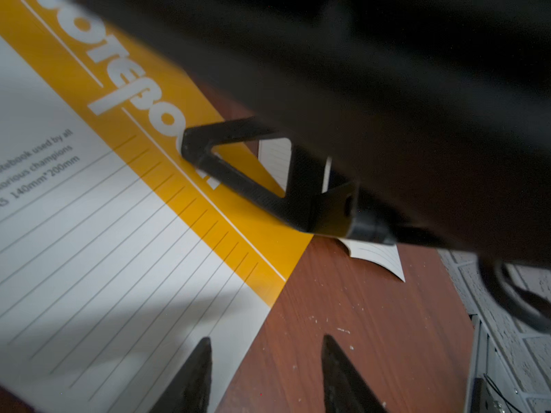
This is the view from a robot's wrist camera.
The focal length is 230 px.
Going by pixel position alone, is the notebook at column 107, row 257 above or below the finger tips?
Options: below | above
above
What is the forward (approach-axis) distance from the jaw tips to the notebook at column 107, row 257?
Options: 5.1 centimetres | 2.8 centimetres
2.8 centimetres
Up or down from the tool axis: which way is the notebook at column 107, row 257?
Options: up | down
up
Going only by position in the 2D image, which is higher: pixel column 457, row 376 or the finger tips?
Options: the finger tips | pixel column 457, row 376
the finger tips
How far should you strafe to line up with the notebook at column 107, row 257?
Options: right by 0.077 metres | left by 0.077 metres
left by 0.077 metres
